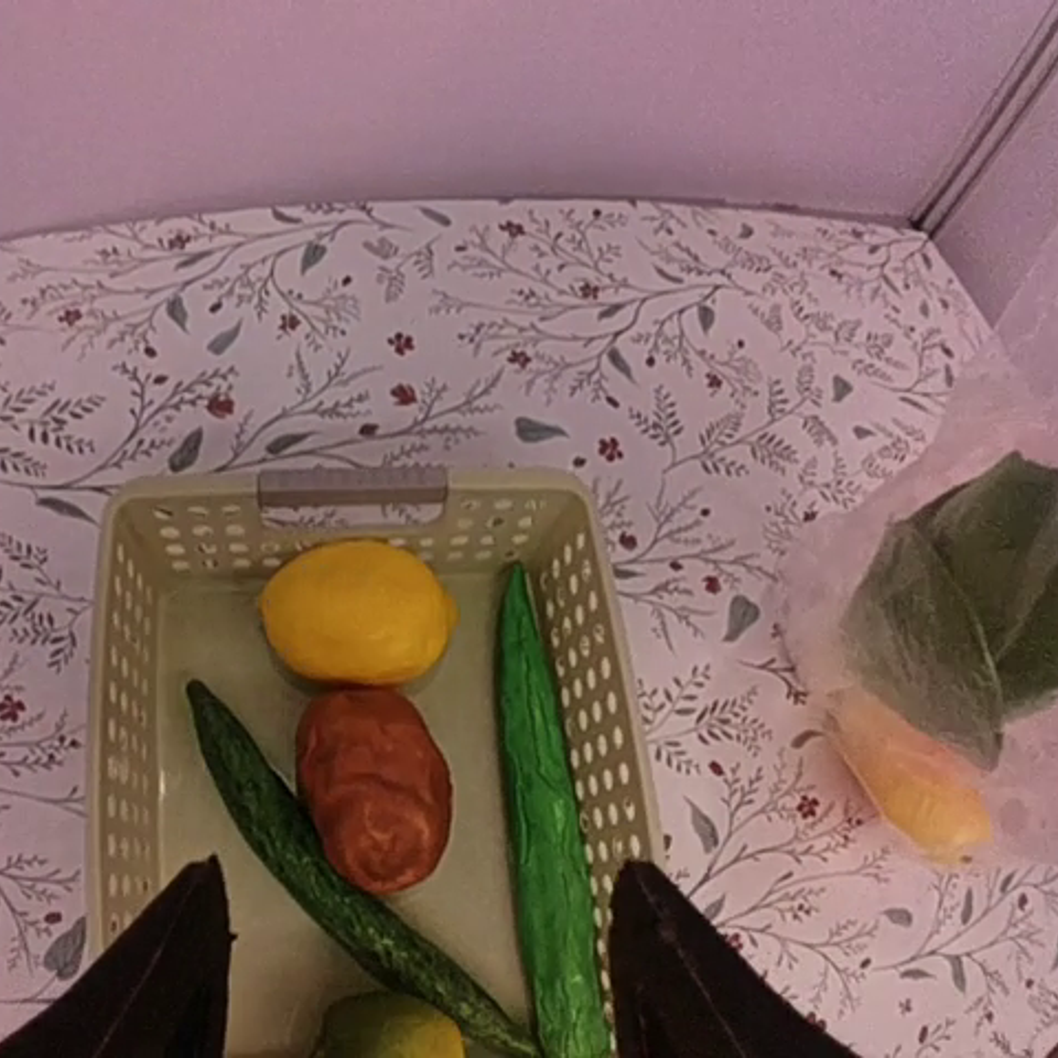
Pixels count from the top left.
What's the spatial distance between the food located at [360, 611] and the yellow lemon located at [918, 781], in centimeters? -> Roughly 28.0 centimetres.
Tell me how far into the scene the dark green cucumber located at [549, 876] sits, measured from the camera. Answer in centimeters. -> Roughly 29.7 centimetres.
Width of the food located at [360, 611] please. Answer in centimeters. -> Roughly 8.6 centimetres.
